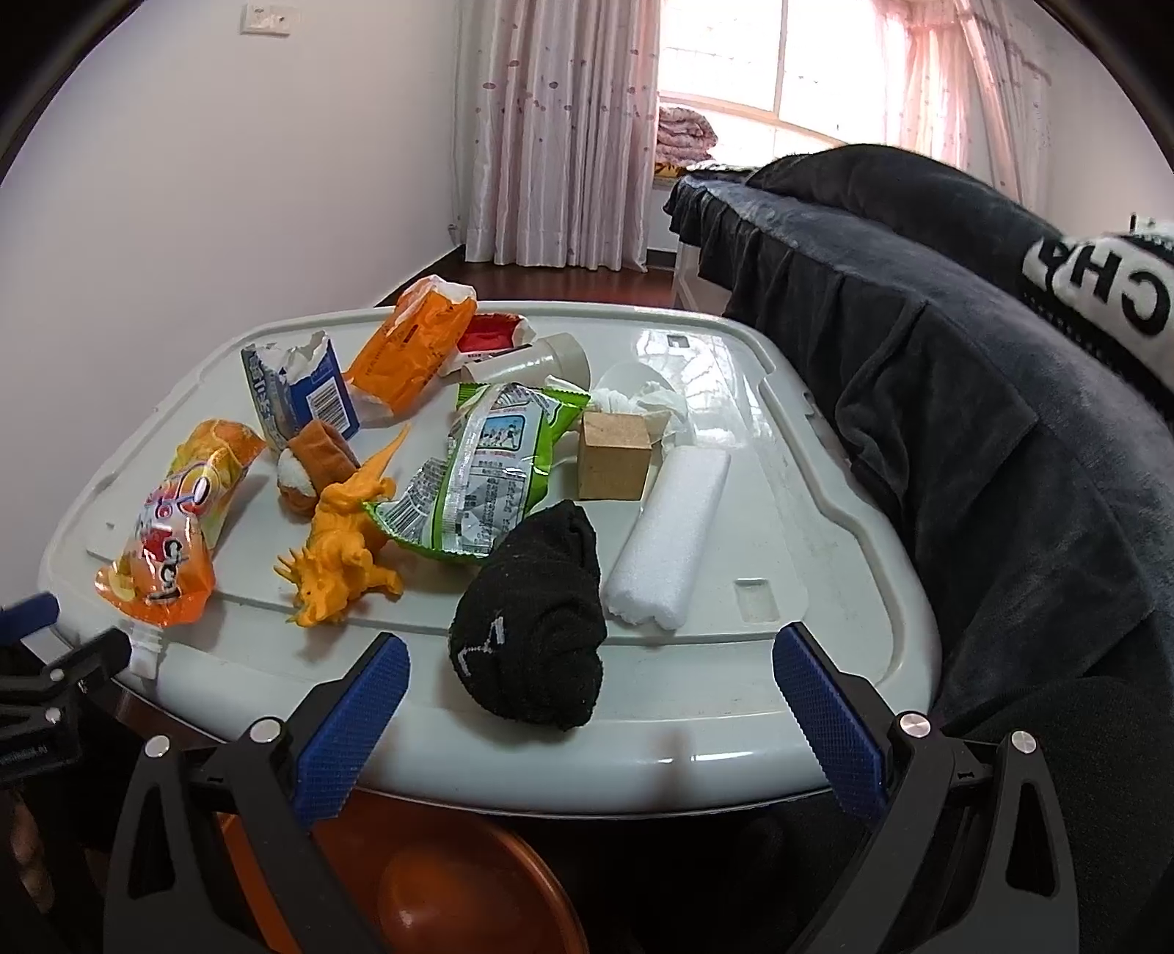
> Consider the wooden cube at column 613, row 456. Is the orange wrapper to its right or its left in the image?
left
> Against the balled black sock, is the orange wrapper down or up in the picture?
up
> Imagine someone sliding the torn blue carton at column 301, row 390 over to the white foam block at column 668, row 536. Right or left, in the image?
right
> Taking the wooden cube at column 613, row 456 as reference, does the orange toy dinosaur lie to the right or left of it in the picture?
left
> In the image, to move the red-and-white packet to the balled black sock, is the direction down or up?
down
